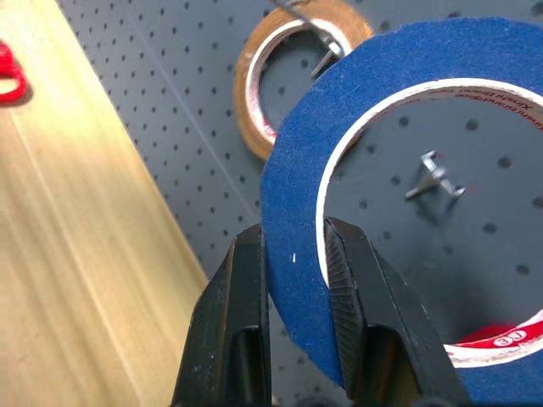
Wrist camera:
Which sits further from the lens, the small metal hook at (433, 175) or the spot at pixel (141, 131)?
the spot at pixel (141, 131)
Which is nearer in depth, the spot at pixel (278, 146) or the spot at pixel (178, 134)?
the spot at pixel (278, 146)
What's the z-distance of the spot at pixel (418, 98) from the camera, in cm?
approx. 9.4cm
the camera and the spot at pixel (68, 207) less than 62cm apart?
yes
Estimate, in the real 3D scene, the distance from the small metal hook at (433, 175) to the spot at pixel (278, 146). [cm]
approx. 11.6cm
